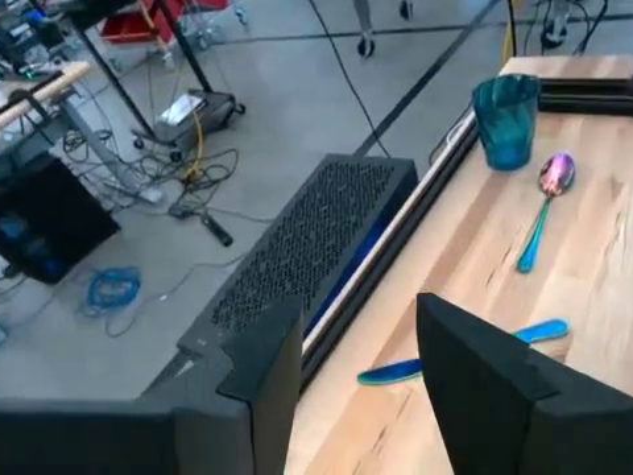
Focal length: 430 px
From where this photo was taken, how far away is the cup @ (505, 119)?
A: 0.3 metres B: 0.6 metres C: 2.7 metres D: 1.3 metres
B: 0.6 metres
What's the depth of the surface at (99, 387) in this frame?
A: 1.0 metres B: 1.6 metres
B: 1.6 metres
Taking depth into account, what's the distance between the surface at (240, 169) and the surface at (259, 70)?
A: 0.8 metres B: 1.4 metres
B: 1.4 metres
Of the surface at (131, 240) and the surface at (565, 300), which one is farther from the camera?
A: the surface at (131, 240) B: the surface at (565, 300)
A: the surface at (131, 240)
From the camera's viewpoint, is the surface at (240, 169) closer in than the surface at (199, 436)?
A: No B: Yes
A: No
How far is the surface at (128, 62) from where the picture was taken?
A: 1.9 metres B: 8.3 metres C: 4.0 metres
C: 4.0 metres
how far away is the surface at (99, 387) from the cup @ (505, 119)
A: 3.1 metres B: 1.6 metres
B: 1.6 metres
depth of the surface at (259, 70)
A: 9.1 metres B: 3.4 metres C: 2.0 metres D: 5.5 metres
B: 3.4 metres
